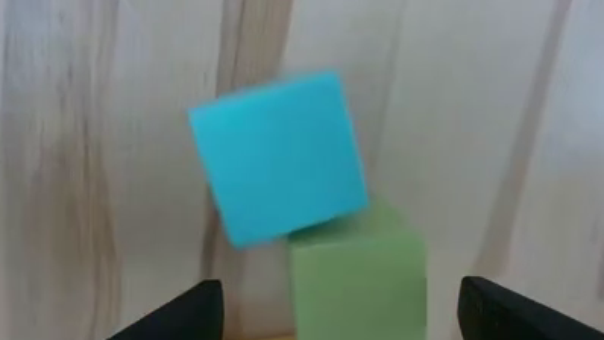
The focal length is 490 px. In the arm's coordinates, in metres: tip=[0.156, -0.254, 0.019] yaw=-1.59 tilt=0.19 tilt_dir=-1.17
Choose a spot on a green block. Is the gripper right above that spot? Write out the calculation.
Green block: pixel (357, 258)
Spot straight below the gripper: (341, 302)
Offset right in the image: about 0.001 m
Offset up in the image: about 0.013 m
Image right, in the arm's axes = (cos(yaw), sin(yaw)) = (cos(-1.59), sin(-1.59)) = (-0.019, -1.000)
Image up, in the arm's axes = (-sin(yaw), cos(yaw)) = (1.000, -0.019)
Move = offset right * image right + offset up * image up = 0.001 * (-0.019, -1.000) + 0.013 * (1.000, -0.019) = (0.013, -0.001) m
Goal = tip + move = (0.156, -0.254) + (0.013, -0.001) = (0.169, -0.255) m
Length of the move = sqrt(0.013^2 + (-0.001)^2) = 0.013 m
Lined up (within 0.02 m)? 0.013 < 0.02, so yes
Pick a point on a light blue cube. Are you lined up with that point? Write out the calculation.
Light blue cube: pixel (272, 132)
Spot straight below the gripper: (341, 302)
Offset right in the image: about -0.016 m
Offset up in the image: about 0.039 m
Image right, in the arm's axes = (cos(yaw), sin(yaw)) = (cos(-1.59), sin(-1.59)) = (-0.019, -1.000)
Image up, in the arm's axes = (-sin(yaw), cos(yaw)) = (1.000, -0.019)
Move = offset right * image right + offset up * image up = -0.016 * (-0.019, -1.000) + 0.039 * (1.000, -0.019) = (0.039, 0.015) m
Goal = tip + move = (0.156, -0.254) + (0.039, 0.015) = (0.195, -0.239) m
Length of the move = sqrt(0.039^2 + 0.015^2) = 0.042 m
Lined up (within 0.02 m)? 0.042 >= 0.02, so no
